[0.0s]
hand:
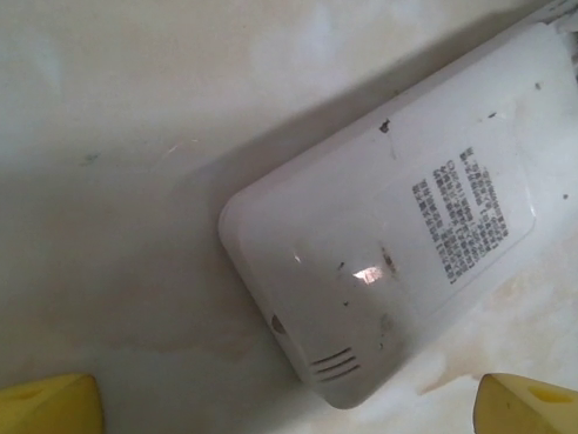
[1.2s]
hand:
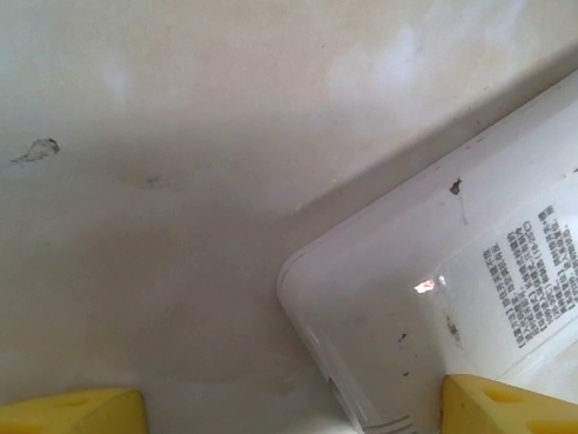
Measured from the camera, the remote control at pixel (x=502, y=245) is 90 millimetres away.
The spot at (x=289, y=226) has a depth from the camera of 93 millimetres.
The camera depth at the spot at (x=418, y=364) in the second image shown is 88 millimetres.
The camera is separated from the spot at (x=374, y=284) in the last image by 83 millimetres.
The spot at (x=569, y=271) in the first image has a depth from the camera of 149 millimetres.
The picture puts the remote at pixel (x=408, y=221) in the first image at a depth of 97 millimetres.
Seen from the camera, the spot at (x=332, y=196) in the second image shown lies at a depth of 95 millimetres.
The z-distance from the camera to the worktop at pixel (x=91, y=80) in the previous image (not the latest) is 86 millimetres.
